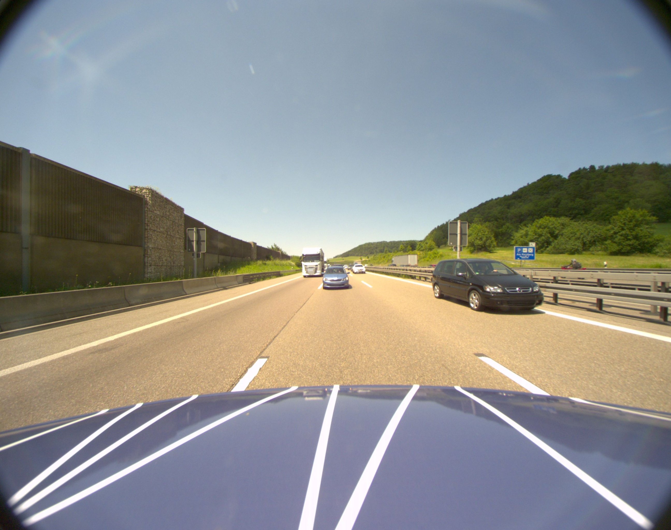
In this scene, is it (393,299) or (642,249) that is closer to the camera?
(393,299)

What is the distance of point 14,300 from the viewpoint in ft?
23.0

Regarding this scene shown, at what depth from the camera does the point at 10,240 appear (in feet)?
24.3

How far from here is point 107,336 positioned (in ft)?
19.9

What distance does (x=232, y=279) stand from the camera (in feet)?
61.9

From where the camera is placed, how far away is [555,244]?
61.0 metres

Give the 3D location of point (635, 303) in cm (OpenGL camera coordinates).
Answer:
(720, -86, -568)

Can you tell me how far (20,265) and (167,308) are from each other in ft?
14.1

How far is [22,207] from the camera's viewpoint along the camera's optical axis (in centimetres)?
775

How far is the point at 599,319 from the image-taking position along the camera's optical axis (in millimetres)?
6447

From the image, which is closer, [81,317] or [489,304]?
[489,304]

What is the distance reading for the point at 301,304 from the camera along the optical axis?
32.8 ft

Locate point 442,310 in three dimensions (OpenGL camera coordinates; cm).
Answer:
(358, -147, -798)

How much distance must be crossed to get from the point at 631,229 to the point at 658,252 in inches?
257

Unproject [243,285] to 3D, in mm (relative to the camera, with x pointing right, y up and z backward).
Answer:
(-8017, -1506, -20365)

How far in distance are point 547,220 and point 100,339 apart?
9066 centimetres

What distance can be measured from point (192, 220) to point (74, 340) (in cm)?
1652

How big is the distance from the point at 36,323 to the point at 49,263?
10.8ft

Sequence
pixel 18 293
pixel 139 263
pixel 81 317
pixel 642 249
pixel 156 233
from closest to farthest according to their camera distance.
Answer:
pixel 18 293, pixel 81 317, pixel 139 263, pixel 156 233, pixel 642 249

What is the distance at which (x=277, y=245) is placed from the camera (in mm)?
79523

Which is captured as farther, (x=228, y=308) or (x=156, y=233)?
(x=156, y=233)

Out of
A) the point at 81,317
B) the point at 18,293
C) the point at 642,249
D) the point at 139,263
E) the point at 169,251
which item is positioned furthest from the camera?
the point at 642,249

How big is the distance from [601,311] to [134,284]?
18.6m
